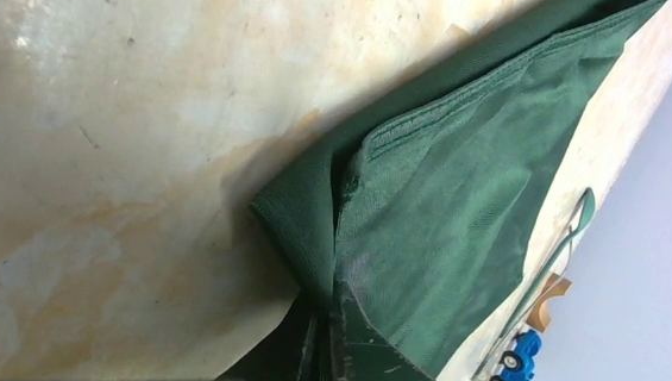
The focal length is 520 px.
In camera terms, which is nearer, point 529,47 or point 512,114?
point 529,47

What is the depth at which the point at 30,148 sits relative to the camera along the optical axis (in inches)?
2.67

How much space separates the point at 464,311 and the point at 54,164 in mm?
251

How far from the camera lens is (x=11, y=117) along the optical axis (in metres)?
0.064

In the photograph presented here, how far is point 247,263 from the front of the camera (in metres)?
0.119

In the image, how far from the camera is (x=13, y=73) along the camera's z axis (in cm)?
6.3

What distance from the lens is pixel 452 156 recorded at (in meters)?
0.178

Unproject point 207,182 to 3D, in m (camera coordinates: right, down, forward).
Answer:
(-0.024, -0.001, 0.097)

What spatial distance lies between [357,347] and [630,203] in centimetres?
77.0

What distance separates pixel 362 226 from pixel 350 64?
51mm

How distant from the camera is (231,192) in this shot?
0.103 m

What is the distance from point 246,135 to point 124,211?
2.8 centimetres

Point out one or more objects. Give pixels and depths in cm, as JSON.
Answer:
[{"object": "napkin", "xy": [444, 205], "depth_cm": 19.0}]

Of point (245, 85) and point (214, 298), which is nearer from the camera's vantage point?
point (245, 85)

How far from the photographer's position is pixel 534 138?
0.239m

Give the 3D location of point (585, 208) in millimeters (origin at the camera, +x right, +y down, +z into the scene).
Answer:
(271, 21, 561)

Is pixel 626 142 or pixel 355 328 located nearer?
pixel 355 328

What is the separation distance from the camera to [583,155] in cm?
41.1
